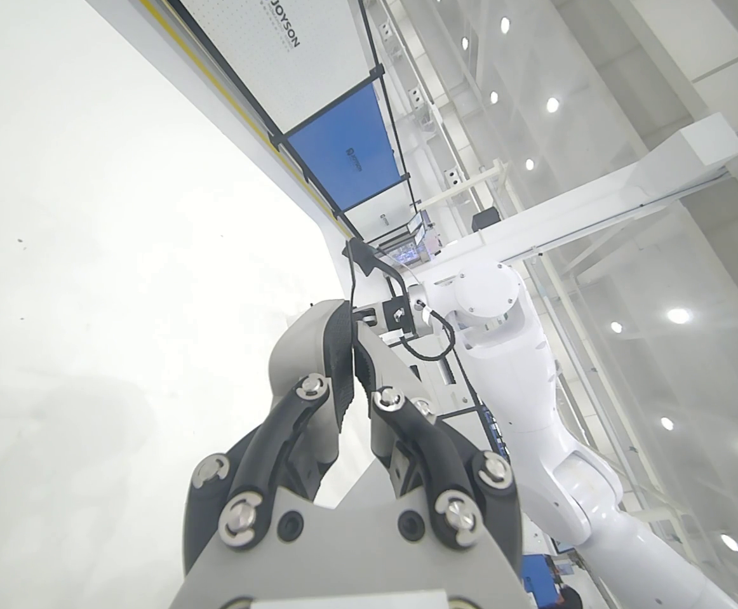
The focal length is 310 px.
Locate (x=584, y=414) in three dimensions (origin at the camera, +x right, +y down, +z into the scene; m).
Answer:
(3.373, 1.721, 4.611)

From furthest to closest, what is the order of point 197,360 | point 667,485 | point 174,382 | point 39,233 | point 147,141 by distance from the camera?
point 667,485
point 147,141
point 197,360
point 174,382
point 39,233

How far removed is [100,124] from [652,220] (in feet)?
13.53

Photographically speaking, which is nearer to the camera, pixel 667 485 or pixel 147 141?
pixel 147 141

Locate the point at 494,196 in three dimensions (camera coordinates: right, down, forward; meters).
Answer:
(1.963, -1.690, 4.779)

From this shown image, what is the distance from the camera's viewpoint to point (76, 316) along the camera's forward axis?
0.563ft

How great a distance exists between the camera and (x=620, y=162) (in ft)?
9.87

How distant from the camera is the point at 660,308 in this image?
3129mm

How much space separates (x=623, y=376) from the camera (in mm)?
3937

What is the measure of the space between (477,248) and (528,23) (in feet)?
8.08

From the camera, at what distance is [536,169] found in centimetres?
413.6

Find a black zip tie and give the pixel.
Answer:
(350,274)

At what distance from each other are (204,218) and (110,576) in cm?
32.9

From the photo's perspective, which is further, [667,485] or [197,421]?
[667,485]

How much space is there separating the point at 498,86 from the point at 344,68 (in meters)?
3.24

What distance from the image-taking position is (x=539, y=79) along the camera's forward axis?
11.582ft

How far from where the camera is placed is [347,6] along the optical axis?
170.2 cm

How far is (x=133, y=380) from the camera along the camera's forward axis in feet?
0.62
